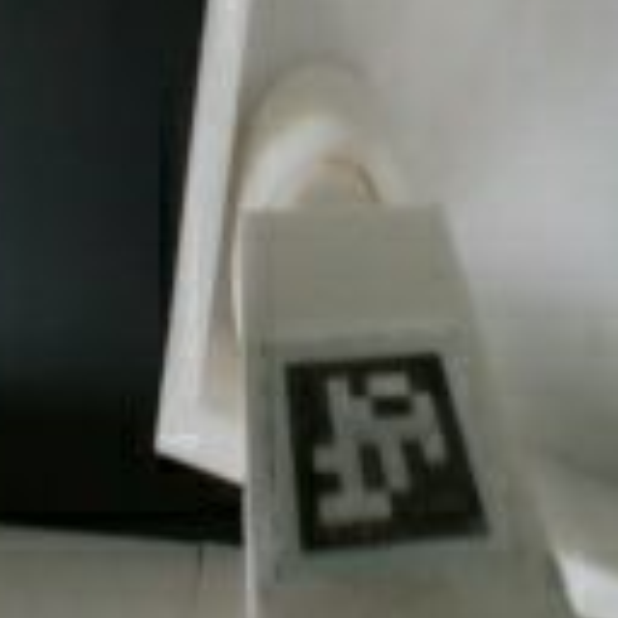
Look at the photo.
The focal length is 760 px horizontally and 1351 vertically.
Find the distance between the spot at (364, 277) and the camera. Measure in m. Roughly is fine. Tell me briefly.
Around 0.10 metres.

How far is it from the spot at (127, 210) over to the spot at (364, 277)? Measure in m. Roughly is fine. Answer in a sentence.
The distance is about 0.07 metres.

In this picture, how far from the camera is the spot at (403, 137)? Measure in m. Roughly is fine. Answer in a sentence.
The depth is 0.15 metres.

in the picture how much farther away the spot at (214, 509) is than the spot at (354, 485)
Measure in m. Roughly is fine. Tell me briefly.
Roughly 0.09 metres farther from the camera.

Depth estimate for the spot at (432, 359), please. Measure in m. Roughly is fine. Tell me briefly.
Looks like 0.09 metres.

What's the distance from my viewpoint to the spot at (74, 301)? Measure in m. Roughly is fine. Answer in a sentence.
Its depth is about 0.16 metres.

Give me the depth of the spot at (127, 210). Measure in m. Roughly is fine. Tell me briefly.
About 0.16 metres.

